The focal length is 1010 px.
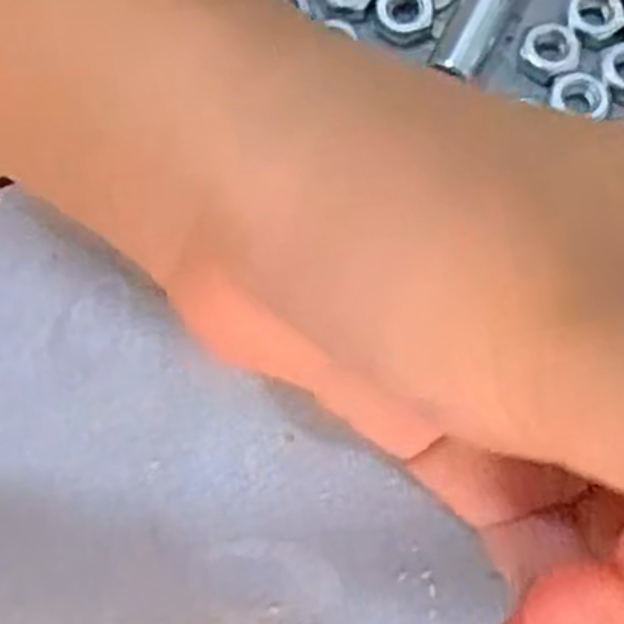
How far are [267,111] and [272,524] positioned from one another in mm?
94

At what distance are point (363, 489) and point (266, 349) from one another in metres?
0.052

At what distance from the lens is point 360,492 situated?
19.8cm

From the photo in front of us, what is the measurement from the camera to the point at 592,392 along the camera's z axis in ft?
0.363

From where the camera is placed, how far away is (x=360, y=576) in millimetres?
193

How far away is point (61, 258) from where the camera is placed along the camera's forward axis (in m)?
0.215

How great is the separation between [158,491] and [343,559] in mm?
38

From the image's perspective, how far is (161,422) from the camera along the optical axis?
20.2cm

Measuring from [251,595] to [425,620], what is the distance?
33 mm

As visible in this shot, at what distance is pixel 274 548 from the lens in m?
0.195

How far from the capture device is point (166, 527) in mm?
196

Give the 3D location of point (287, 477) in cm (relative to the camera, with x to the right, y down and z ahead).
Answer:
(-0.5, 3.2, 19.9)

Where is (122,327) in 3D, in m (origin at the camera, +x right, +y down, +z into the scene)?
(-0.039, 0.003, 0.211)

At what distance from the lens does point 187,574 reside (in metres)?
0.193

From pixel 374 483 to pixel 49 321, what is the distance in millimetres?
75

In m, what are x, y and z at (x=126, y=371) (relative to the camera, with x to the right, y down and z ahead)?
(-0.038, 0.012, 0.207)

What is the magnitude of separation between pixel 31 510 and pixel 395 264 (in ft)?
0.358

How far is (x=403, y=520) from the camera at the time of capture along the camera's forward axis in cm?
19.7
